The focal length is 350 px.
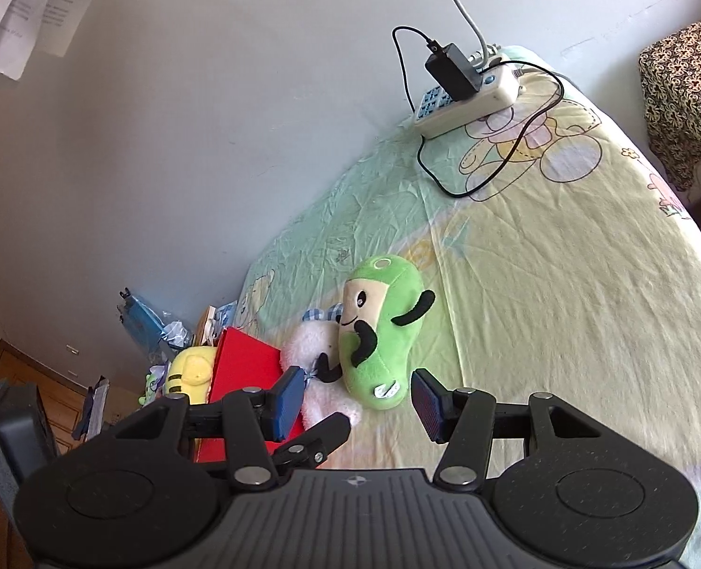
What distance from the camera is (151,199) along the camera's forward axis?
70.3cm

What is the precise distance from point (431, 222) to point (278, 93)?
0.367 meters

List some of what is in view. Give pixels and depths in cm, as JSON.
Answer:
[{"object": "yellow plush", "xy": [192, 375], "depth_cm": 29.0}, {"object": "red box", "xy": [243, 368], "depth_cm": 32.6}, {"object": "pink plush", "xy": [310, 355], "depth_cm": 32.3}, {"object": "white power strip", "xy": [490, 99], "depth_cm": 34.7}, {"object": "green plush toy", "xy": [380, 339], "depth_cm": 26.3}]

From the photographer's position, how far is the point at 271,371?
1.143 feet

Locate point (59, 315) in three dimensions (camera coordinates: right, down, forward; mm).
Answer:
(-1320, 136, 1177)

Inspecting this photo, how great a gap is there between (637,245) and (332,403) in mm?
276

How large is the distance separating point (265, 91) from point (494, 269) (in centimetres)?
48.3

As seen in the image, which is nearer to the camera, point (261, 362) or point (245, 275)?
point (261, 362)

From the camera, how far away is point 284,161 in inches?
24.90

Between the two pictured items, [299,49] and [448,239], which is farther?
[299,49]

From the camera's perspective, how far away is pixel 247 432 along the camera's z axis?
72 mm

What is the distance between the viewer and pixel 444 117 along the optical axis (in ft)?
1.332

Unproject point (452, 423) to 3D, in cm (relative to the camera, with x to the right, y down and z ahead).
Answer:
(2.9, 3.9, 9.1)

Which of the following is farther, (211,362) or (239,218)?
(239,218)

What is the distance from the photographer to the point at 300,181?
26.27 inches

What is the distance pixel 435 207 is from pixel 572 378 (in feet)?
0.818

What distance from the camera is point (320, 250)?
0.558 m

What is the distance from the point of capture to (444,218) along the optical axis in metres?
0.354
